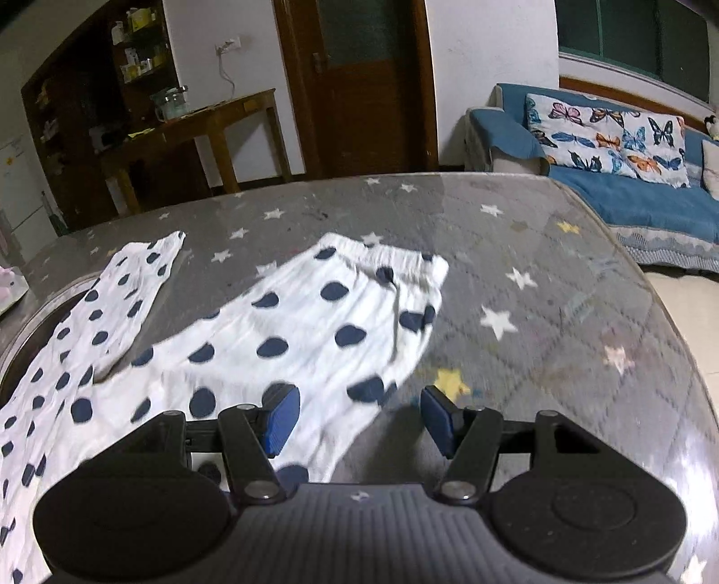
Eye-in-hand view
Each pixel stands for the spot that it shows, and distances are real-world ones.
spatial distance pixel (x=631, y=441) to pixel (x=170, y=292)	36.7 centimetres.
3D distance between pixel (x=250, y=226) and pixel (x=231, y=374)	21.7 centimetres.
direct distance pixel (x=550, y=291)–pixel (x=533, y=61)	199.4 centimetres.
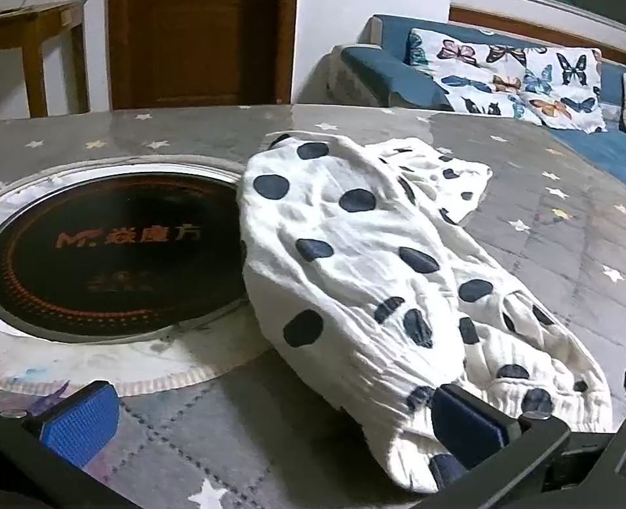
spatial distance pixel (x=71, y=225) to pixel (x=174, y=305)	13.9 centimetres.
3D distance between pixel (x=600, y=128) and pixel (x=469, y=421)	270.1 centimetres.
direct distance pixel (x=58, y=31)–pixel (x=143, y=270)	165.0 centimetres.
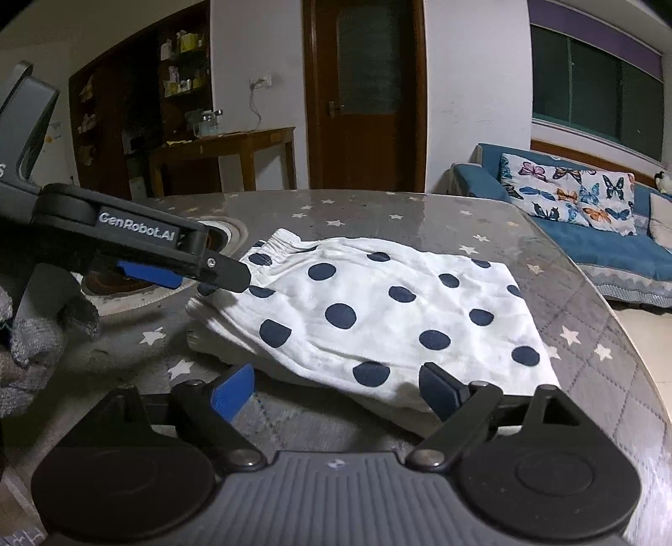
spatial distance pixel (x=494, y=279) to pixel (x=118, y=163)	404.0 centimetres.
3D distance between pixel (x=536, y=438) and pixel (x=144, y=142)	408.2 centimetres.
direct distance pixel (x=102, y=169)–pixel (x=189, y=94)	157.0 centimetres.
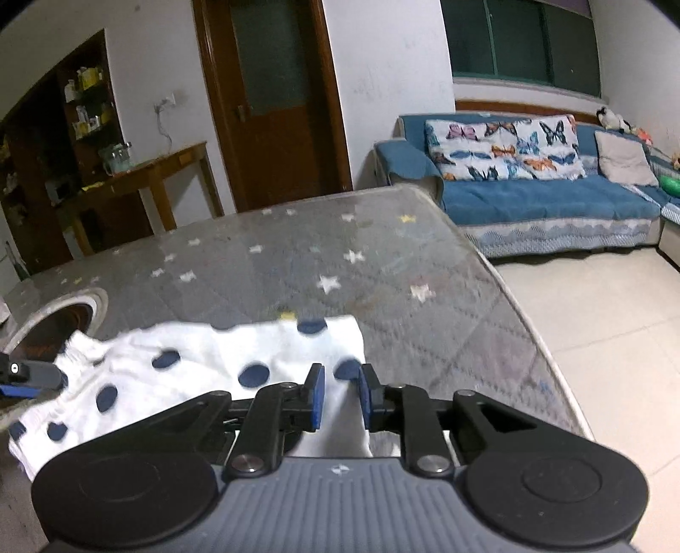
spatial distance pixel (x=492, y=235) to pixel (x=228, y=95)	194.8 centimetres.
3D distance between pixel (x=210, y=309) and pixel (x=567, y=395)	30.7 centimetres.
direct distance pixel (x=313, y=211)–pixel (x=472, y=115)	182.4 centimetres.
